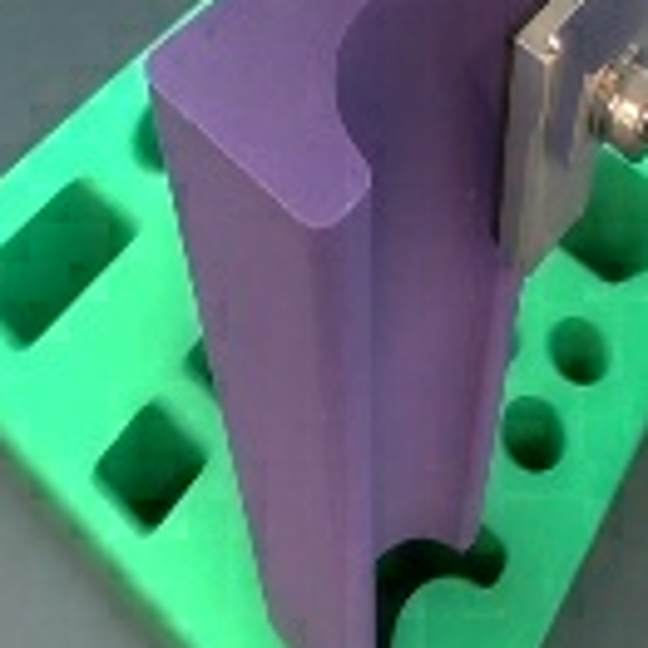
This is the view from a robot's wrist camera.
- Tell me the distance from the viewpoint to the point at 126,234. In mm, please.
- 300 millimeters
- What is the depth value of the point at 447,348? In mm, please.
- 171 millimeters
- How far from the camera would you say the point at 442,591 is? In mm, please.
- 227 millimeters
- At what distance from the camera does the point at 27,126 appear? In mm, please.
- 384 millimeters
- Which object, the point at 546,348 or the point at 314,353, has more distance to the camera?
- The point at 546,348
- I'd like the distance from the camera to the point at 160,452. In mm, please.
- 272 millimeters
